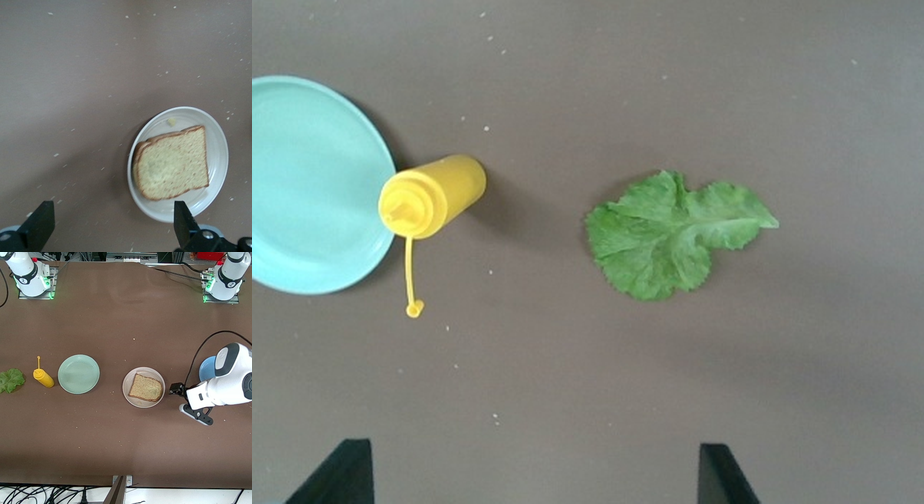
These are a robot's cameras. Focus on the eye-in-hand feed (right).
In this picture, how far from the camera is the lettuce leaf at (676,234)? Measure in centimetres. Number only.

51.0

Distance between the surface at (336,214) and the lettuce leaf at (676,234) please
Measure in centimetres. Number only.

32.0

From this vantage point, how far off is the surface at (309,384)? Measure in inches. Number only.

22.8

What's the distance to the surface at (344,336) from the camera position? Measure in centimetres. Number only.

56.3

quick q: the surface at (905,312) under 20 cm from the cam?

no

